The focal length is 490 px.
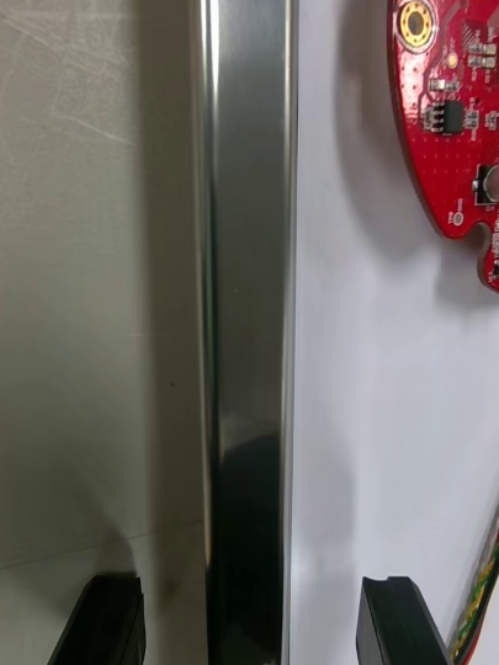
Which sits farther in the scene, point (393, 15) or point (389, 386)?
point (389, 386)

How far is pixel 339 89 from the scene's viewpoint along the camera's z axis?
9.1cm

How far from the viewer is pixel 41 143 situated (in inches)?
3.10

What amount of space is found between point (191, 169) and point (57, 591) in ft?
0.282

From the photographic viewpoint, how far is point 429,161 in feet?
0.303

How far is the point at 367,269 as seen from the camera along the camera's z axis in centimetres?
10.1

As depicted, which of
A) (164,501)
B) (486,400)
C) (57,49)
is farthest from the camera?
(486,400)

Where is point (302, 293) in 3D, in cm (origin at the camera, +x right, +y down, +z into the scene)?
(1.1, -0.8, 9.8)

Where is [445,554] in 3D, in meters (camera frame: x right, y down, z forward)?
(0.052, 0.059, 0.126)

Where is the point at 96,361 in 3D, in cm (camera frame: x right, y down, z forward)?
(-2.8, 0.5, 8.8)

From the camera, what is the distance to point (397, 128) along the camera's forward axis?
0.092 m

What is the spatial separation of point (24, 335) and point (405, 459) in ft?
0.287

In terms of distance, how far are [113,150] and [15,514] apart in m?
0.068

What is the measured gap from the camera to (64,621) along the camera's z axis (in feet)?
0.317

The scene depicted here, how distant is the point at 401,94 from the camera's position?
88mm

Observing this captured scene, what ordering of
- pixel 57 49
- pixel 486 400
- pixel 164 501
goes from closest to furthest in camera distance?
1. pixel 57 49
2. pixel 164 501
3. pixel 486 400

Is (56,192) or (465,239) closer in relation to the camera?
(56,192)

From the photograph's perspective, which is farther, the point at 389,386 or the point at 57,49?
the point at 389,386

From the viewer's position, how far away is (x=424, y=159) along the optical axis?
0.301 feet

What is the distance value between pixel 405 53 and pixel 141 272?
60 mm

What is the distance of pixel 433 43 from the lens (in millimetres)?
87

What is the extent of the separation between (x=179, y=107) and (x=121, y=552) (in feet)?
0.280

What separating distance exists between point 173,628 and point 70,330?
0.232ft
